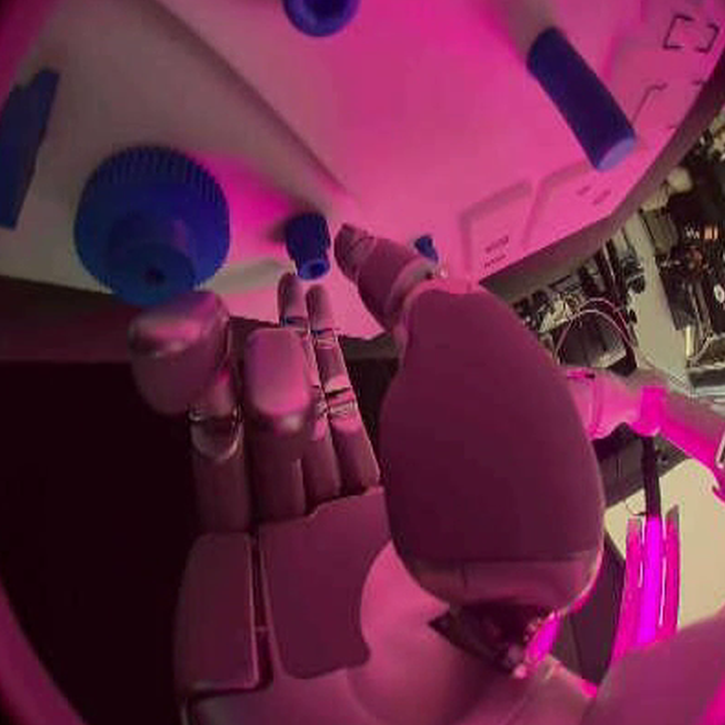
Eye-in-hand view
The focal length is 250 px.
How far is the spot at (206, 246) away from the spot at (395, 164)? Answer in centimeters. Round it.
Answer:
8 cm
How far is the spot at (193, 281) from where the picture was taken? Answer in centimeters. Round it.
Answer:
8 cm
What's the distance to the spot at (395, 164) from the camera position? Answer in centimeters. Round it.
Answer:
9 cm
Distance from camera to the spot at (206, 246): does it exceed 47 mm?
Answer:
yes
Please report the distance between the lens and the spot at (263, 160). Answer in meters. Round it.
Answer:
0.07 m
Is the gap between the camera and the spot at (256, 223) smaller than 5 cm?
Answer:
no
